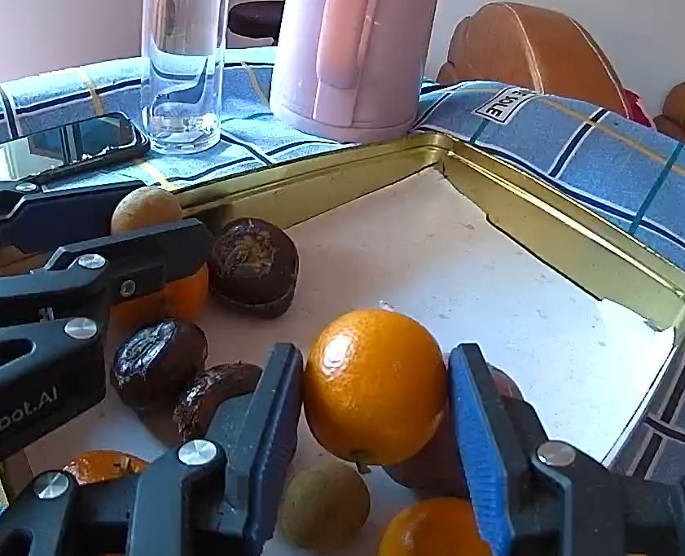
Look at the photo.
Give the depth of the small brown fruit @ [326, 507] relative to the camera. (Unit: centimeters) It's roughly 13.5 cm from the lens.
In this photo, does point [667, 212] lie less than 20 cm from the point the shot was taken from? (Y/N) N
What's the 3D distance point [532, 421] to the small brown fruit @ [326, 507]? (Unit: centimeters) Somewhere around 7.4 cm.
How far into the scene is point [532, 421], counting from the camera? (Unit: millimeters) 86 mm.
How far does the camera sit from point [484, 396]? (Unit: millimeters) The depth is 93 mm.
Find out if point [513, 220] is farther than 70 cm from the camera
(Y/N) N
